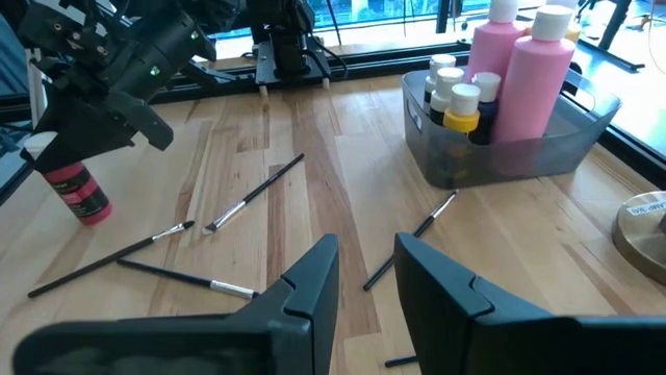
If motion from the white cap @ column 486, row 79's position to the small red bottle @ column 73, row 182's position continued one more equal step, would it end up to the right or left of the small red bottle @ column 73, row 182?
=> Left
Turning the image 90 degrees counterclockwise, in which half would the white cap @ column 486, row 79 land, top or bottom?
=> Top
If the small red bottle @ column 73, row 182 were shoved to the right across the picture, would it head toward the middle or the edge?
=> The middle
